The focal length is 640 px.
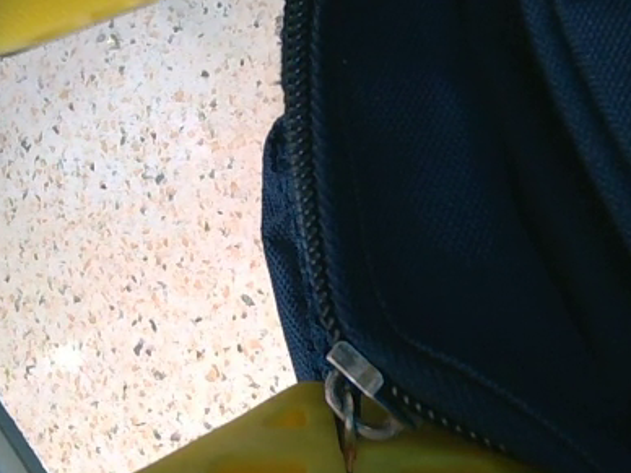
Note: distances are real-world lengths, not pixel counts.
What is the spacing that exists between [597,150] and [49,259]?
0.191 m

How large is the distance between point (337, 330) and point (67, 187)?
165 millimetres

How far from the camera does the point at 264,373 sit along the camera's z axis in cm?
17.7

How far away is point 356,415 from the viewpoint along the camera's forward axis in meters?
0.081

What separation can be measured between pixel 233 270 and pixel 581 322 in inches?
4.09

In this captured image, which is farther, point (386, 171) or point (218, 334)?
point (218, 334)

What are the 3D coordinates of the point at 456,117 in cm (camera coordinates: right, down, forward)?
(2.3, -1.9, 10.1)

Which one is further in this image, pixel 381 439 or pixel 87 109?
pixel 87 109

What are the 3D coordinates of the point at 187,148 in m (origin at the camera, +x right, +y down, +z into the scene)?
(-0.037, -0.026, 0.186)

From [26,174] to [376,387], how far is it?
0.635 ft

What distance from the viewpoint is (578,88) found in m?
0.090

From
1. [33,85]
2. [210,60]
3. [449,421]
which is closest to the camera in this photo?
[449,421]

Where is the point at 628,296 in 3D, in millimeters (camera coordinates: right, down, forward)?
(48, 9, 95)

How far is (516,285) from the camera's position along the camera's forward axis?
3.86 inches

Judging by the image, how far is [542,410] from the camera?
2.72 inches

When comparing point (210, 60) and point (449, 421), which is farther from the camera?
point (210, 60)

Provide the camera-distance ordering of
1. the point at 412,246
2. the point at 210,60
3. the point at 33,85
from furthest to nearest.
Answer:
the point at 33,85 → the point at 210,60 → the point at 412,246

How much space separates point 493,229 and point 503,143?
14mm

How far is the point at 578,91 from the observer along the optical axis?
90 mm

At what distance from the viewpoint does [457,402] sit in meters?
0.072

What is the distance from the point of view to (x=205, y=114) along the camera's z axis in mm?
182

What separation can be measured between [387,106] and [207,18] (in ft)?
0.322

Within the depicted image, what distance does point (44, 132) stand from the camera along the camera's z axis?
0.223 m
